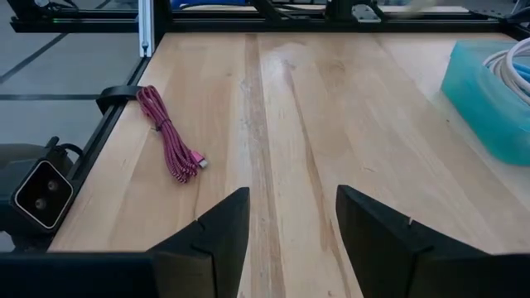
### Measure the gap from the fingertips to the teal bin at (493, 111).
12.6 in

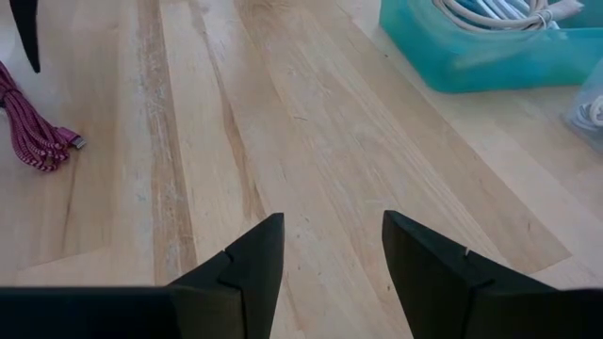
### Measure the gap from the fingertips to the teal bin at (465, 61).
10.5 in

